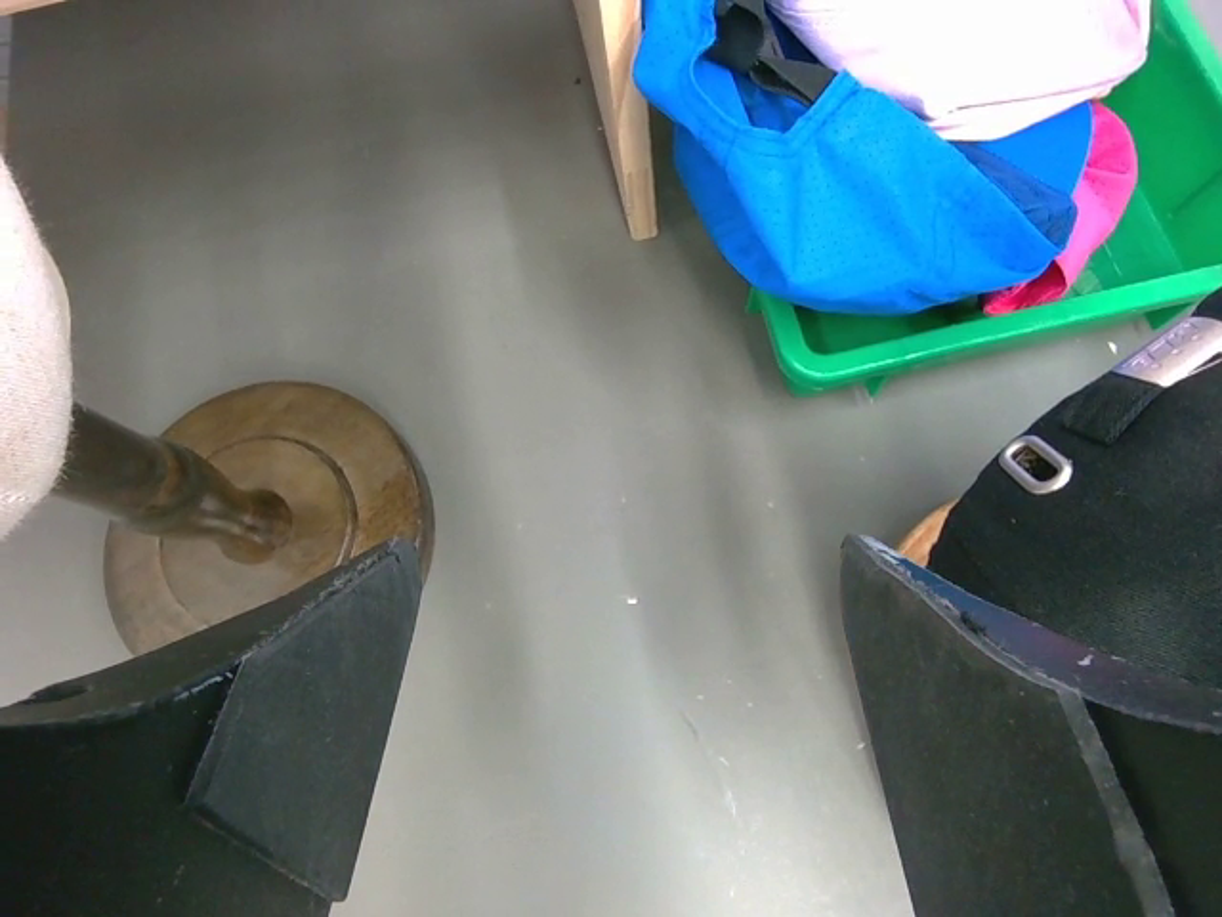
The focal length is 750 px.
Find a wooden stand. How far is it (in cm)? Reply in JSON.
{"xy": [277, 482], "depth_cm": 34.9}
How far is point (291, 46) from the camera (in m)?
0.467
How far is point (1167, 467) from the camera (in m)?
0.156
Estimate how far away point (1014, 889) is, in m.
0.081
